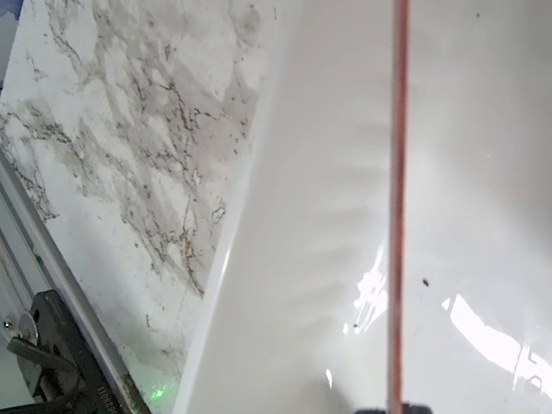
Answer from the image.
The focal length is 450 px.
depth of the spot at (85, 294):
33.5 cm
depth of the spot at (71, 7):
31.6 cm
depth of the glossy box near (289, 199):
13.2 cm
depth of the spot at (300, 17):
10.4 cm
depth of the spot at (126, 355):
30.6 cm
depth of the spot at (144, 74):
26.7 cm
